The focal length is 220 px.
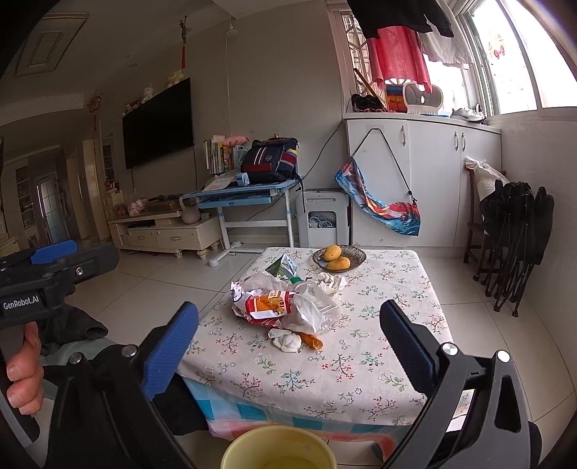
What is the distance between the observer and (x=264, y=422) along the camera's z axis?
13.44 inches

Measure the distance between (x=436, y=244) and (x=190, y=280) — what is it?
1.80 metres

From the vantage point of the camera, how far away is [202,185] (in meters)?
1.94

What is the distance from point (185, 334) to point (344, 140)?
1.66 m

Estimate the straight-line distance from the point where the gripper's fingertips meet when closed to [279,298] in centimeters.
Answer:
26.9

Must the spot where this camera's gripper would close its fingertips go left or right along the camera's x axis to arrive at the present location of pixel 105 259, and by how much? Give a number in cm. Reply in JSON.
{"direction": "left", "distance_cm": 12.0}

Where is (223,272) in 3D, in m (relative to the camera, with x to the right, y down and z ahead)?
(-0.469, 0.221, 1.555)

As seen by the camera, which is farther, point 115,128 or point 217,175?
point 115,128

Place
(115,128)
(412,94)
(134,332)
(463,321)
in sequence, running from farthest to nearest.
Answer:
(115,128), (412,94), (134,332), (463,321)

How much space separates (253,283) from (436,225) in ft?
4.60

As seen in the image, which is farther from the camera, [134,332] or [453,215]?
[453,215]

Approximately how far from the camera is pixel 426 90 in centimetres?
100.6

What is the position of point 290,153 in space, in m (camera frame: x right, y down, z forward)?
(0.015, -0.553, 1.318)

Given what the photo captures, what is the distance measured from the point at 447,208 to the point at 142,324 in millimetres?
2087

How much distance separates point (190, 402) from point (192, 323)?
0.40 m

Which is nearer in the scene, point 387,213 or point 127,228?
point 387,213

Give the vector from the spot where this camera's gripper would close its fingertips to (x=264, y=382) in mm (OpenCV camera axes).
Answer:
(-37, 173, 153)

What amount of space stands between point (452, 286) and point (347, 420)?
3.979 ft

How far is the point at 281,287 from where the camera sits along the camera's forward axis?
45.5cm

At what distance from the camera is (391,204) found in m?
1.33

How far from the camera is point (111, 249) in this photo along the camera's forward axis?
114 mm

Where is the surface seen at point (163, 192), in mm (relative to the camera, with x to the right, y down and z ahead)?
(-1350, -538, 2096)

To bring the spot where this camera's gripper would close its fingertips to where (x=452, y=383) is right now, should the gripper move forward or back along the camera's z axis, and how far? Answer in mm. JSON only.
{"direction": "back", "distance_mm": 84}

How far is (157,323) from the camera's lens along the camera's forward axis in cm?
105.4

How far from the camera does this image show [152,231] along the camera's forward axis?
6.091ft

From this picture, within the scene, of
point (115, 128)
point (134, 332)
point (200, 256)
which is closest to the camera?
point (134, 332)

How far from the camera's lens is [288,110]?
1.50m
